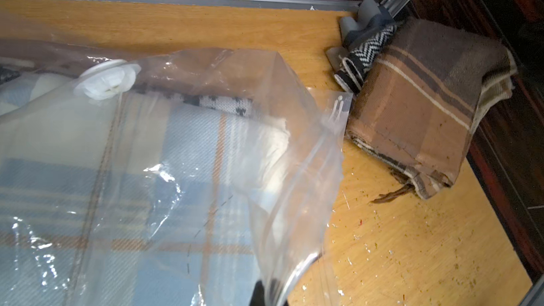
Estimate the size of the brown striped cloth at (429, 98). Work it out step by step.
Physical size ≈ 25.9 cm
Endpoints: (387, 163), (472, 33)
Apparent size = √((472 - 387)² + (163 - 33)²) = 155 px
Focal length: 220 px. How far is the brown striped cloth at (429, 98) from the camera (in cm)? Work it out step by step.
Distance = focal length · physical size / apparent size = 220 · 25.9 / 155 = 36.8 cm
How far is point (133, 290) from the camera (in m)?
0.182
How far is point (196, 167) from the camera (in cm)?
21.0
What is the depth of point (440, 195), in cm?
47.7
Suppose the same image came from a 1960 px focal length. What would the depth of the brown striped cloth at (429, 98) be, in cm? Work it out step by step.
Distance = focal length · physical size / apparent size = 1960 · 25.9 / 155 = 327.5 cm
